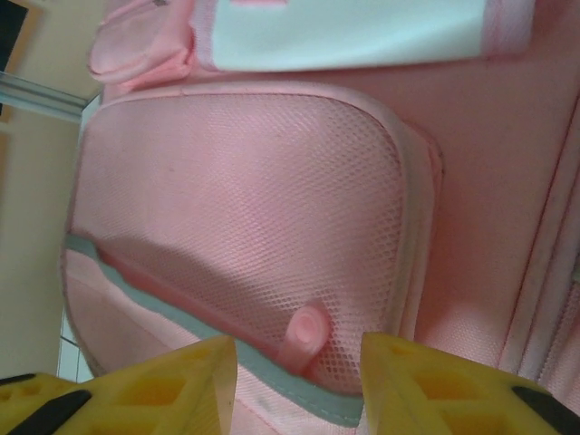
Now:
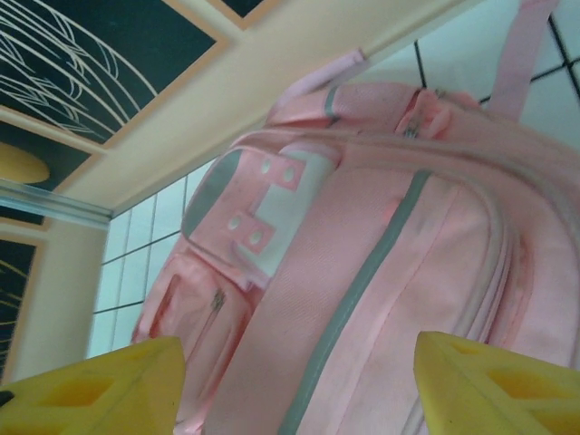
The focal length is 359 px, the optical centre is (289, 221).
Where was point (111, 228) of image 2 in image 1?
[82, 121]
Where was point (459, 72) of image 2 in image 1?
out of view
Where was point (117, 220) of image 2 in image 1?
[87, 109]
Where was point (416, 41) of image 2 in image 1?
out of view
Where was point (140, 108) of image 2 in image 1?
out of view
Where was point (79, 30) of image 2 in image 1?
out of view
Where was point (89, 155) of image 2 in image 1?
[26, 11]
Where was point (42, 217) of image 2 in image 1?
[1, 106]
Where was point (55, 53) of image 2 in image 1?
out of view
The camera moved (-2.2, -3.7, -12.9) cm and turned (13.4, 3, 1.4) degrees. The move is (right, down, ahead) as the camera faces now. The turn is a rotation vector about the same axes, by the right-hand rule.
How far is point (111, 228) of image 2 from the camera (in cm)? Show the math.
Same point in image 1: (82, 121)
Lens distortion: small
Without the rotation = (82, 121) rotated by (-13.4, -3, -1.4) degrees = (63, 211)
Parallax in x = 63 − 111 = -48 px
Pixels from centre = 63 − 289 = -226 px
Depth = (focal length × move right − pixels from centre × move ahead) / parallax = (359 × (-2.2) − (-226) × (-12.9)) / (-48) = (-789.8 − 2915.4) / (-48) = -3705.2 / (-48) = 77.2 cm
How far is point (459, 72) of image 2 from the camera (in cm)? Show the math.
Same point in image 1: out of view, so can't triangulate
Depth by eye ≈ 31.2 cm
